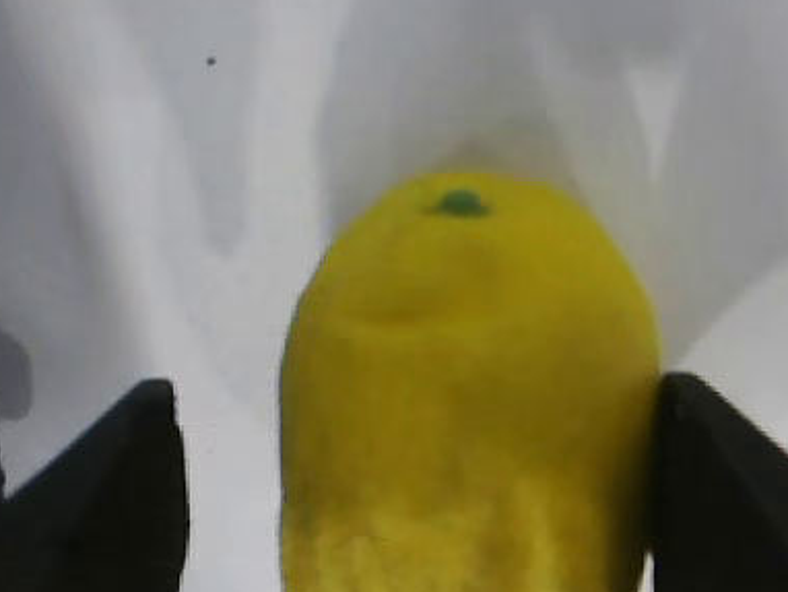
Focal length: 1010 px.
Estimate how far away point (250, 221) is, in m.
0.152
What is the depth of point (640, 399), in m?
0.118
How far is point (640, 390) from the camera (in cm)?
11.8
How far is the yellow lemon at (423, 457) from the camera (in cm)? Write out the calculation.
Physical size ≈ 4.2 cm
Edge pixels: (283, 457), (648, 457)
Size in pixels = 648 - 283 = 365 px
Distance = focal length × physical size / size in pixels = 1010 × 4.2 / 365 = 11.6 cm
